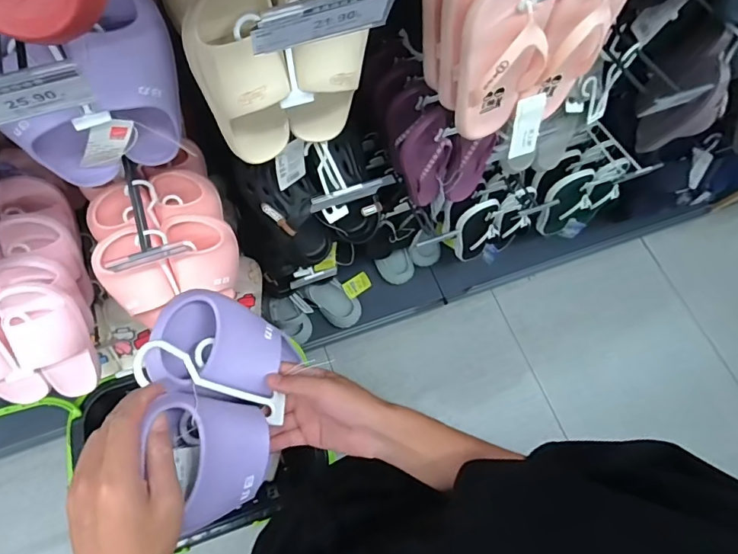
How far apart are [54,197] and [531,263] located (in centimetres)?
140.1

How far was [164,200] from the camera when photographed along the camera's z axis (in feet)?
2.31

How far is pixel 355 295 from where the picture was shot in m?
1.41

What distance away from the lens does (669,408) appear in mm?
1737

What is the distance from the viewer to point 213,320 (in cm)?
44.2

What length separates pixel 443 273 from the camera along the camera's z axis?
149.6cm

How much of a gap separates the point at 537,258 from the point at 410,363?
54.5cm

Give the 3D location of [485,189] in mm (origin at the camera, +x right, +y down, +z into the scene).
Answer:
(292, -230, 1208)

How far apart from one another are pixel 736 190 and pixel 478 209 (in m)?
1.08

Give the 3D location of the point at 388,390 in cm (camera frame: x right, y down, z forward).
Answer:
(5.2, 36.9, 156.5)

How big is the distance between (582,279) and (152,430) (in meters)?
1.67

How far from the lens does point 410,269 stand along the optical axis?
4.825 feet

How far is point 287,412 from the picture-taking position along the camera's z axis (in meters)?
0.48

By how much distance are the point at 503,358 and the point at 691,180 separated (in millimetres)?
735

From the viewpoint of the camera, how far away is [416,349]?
5.080ft

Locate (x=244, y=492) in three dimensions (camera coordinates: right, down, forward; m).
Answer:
(-0.115, 0.194, 0.418)

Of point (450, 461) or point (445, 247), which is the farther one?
point (445, 247)

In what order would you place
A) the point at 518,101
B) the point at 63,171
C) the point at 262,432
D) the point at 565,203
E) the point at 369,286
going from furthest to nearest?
1. the point at 369,286
2. the point at 565,203
3. the point at 518,101
4. the point at 63,171
5. the point at 262,432

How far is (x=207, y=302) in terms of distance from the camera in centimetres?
44.0

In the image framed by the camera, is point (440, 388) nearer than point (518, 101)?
No

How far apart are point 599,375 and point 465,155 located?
1.17m

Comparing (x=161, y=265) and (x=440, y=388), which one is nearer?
(x=161, y=265)

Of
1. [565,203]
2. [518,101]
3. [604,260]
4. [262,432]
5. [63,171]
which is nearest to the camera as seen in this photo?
[262,432]
